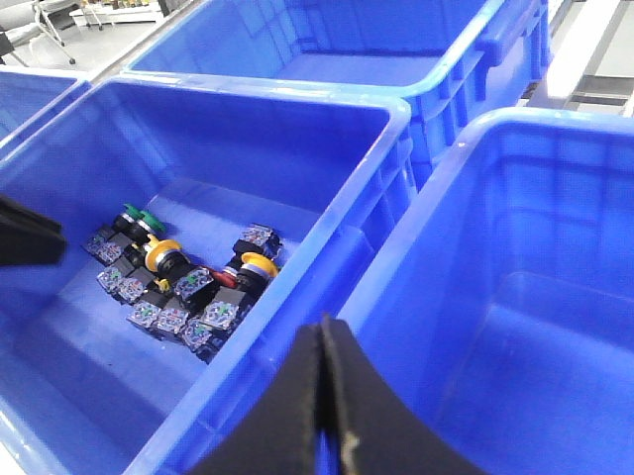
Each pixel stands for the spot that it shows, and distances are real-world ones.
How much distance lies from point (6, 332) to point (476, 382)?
506mm

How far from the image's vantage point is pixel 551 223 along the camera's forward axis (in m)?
0.327

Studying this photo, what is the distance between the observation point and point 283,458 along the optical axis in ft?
0.212

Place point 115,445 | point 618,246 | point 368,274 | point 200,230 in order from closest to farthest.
point 368,274 < point 618,246 < point 115,445 < point 200,230

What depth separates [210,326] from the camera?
1.372ft

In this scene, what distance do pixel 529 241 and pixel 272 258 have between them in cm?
23.3

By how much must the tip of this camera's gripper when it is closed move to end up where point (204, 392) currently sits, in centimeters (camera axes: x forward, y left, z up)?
(11.6, 5.6, -4.7)

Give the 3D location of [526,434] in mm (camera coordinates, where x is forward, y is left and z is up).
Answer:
(308, -129, -131)

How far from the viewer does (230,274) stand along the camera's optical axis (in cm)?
45.5

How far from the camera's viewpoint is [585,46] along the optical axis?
0.561 metres

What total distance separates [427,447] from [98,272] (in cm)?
60.6

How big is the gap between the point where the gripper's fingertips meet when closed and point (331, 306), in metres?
0.170

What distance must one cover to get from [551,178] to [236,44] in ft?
1.847

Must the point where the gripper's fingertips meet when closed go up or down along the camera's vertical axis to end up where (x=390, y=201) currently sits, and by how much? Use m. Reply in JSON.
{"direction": "up", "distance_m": 0.049}

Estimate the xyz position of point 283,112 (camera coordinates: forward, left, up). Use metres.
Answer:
(0.387, 0.030, 0.092)

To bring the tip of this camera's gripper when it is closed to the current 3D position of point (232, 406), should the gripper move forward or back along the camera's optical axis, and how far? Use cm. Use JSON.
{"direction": "forward", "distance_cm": 12.0}

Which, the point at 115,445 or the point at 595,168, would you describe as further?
the point at 115,445

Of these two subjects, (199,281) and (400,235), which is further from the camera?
(199,281)

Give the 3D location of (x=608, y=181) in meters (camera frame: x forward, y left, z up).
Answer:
(0.277, -0.162, 0.026)

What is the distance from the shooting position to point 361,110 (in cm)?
33.6

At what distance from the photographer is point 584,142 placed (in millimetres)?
266

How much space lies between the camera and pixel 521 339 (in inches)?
13.82

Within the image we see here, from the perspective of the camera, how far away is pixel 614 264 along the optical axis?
1.057ft

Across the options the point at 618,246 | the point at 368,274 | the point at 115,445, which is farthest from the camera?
the point at 115,445

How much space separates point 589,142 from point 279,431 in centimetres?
25.7

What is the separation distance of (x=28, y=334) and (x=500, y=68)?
57.3 centimetres

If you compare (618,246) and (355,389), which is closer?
(355,389)
